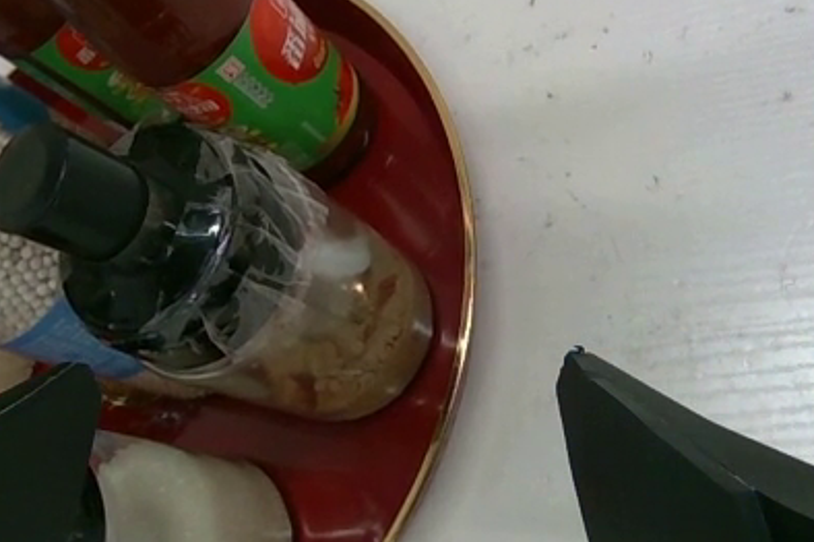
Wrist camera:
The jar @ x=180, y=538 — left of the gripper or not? Yes.
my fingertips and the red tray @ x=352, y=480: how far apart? 126 mm.
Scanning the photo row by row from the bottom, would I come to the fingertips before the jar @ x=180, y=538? No.
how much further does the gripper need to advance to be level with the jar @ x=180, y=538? 7 mm.
